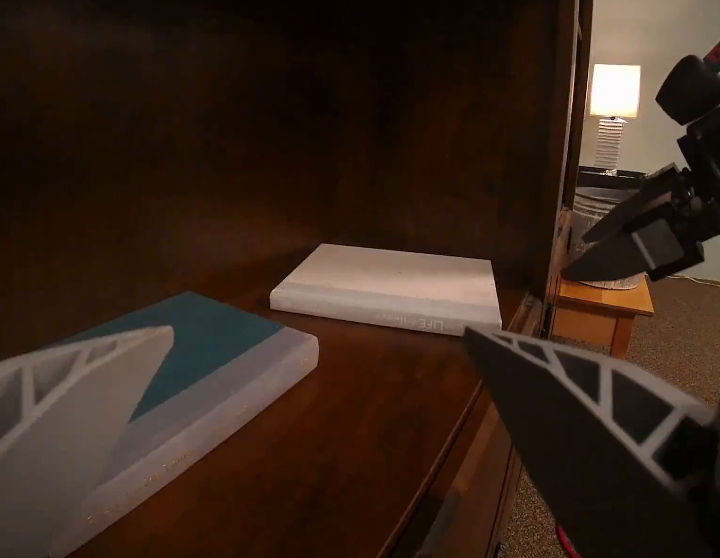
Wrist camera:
measured distance the surface at (469, 556) to the surface at (120, 136) - 50 cm
depth gap the surface at (718, 349) vs the surface at (469, 556) - 157 cm
the surface at (120, 136) z distance from camera - 35 cm
dist the surface at (367, 555) to the surface at (317, 166) - 49 cm
farther one between the surface at (317, 166) and the surface at (34, 20) - the surface at (317, 166)
